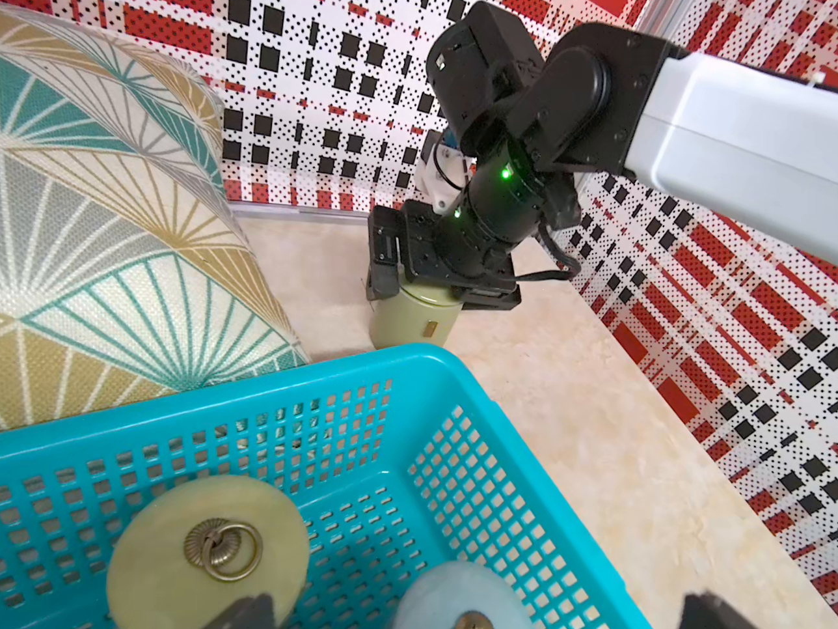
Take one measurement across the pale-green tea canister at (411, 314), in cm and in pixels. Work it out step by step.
Physical size ≈ 8.9 cm
Opposite edges: (371, 316), (460, 313)
Size in the image = √((460 − 371)² + (316 − 313)²) = 89 px
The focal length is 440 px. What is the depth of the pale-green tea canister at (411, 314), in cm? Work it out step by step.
Distance = focal length × physical size ÷ size in the image = 440 × 8.9 ÷ 89 = 44.0 cm
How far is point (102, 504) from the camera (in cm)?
21.7
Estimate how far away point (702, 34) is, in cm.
58.5
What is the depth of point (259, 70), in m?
0.459
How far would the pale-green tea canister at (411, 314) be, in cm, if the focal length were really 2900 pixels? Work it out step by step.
Distance = focal length × physical size ÷ size in the image = 2900 × 8.9 ÷ 89 = 290.0 cm
